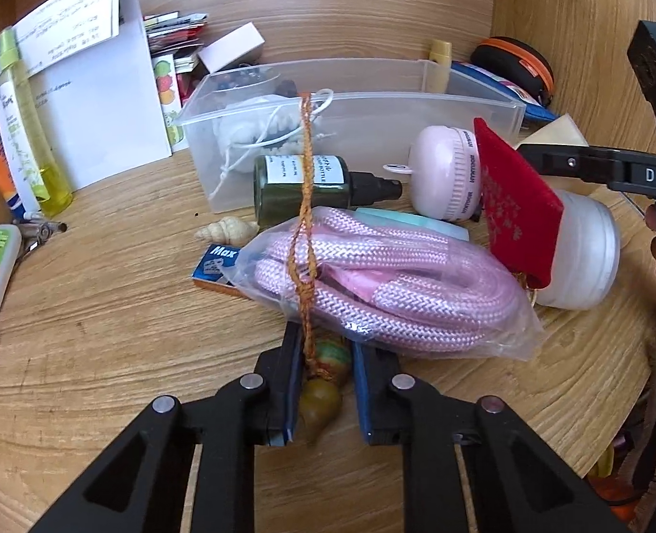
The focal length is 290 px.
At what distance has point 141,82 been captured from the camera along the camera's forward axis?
196mm

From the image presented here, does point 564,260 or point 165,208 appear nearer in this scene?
point 564,260

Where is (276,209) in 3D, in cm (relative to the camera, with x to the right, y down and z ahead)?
(-2.8, -3.0, 15.3)

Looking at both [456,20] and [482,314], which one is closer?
[482,314]

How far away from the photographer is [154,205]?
204 millimetres

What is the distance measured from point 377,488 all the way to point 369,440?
4.4cm

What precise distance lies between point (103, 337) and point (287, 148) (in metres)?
0.158

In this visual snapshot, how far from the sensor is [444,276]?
0.102 meters

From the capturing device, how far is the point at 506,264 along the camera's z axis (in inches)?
4.32

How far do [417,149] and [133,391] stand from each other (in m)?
0.202

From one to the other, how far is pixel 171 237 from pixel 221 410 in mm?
148

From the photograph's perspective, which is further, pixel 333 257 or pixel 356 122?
pixel 356 122

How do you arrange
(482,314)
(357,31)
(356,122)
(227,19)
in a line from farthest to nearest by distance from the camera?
(357,31), (227,19), (356,122), (482,314)

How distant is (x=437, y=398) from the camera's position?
0.227 ft

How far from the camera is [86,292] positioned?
144 mm

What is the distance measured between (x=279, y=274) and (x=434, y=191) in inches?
4.08

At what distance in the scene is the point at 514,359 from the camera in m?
0.118

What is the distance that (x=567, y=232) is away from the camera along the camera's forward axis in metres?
0.103

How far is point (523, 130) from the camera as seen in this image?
1.089 feet

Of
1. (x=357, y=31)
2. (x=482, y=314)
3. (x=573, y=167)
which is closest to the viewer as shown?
(x=482, y=314)

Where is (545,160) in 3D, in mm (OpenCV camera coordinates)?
(125, -59, 125)

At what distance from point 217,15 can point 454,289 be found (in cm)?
41.1

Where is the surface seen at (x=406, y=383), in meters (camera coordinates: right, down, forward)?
(0.022, 0.033, 0.076)
